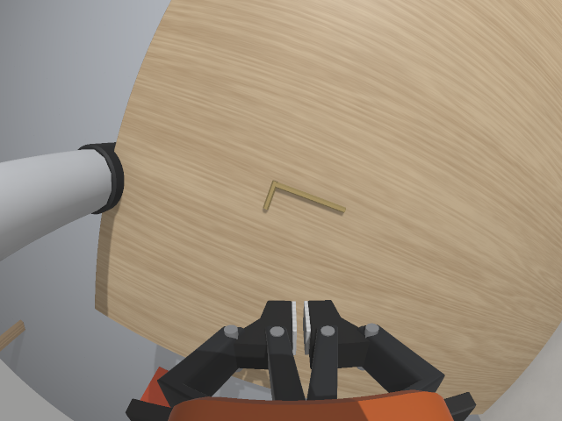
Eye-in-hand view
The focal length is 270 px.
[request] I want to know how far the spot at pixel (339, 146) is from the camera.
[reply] Around 270 mm.
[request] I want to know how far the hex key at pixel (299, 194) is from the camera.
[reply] Around 280 mm.
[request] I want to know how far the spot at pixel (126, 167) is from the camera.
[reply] Around 289 mm.
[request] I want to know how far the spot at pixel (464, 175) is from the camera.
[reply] Around 267 mm.
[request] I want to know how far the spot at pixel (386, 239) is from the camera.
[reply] Around 292 mm.
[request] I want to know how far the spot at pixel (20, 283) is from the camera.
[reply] Around 1591 mm.
